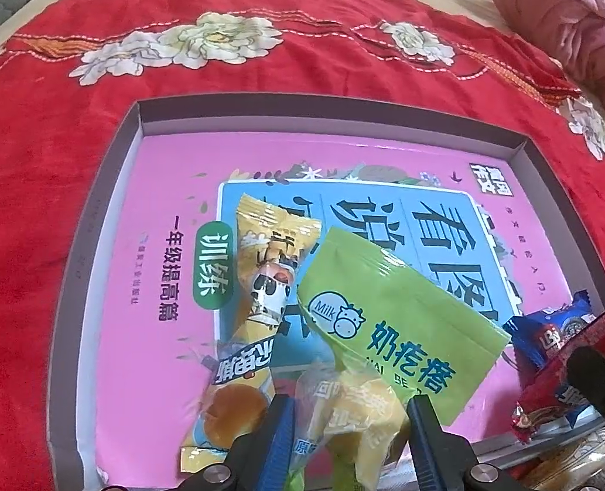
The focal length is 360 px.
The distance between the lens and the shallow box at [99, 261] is 6 inches.
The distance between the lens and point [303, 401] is 4 inches.
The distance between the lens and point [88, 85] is 10 inches.
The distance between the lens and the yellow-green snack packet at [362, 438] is 3 inches.
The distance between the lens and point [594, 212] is 10 inches.
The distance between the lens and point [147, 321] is 6 inches.
